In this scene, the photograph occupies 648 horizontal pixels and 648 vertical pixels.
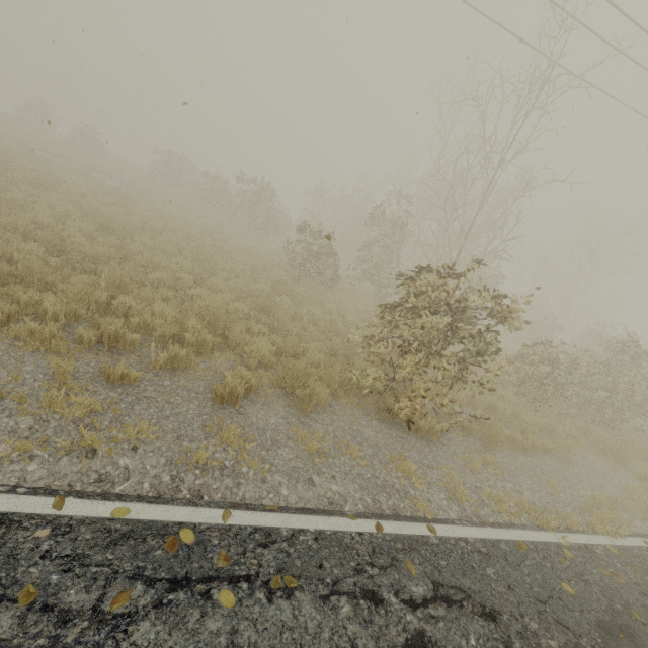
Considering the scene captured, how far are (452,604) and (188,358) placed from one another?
4.69 m

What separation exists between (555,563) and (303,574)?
3650mm

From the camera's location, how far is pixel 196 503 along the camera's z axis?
3.21m

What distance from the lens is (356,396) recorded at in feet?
21.1

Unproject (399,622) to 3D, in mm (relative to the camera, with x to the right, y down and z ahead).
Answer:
(661, 2614, 2840)

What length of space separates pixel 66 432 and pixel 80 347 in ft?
5.43

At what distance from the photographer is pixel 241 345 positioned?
22.0ft

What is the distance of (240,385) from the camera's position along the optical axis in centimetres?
501

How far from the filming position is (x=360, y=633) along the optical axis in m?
2.64

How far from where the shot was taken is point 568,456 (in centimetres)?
826

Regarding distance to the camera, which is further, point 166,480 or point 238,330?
point 238,330

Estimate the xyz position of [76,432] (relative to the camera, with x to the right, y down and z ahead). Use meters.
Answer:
(-2.70, 1.19, 3.54)

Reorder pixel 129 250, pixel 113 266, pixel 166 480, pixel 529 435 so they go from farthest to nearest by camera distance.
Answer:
pixel 129 250, pixel 529 435, pixel 113 266, pixel 166 480

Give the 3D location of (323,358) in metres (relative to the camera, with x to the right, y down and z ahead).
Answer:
(-0.01, 0.79, 7.36)

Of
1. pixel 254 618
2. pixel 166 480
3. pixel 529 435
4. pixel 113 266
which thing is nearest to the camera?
pixel 254 618

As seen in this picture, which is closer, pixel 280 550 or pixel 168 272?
pixel 280 550

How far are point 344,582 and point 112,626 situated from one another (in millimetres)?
1840

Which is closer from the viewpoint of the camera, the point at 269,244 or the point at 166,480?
the point at 166,480

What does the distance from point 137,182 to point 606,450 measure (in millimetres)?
28151

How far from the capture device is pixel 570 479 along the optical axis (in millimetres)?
7117

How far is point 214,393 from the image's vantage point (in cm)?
479

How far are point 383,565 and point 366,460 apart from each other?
1.75 m

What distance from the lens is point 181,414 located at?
439cm
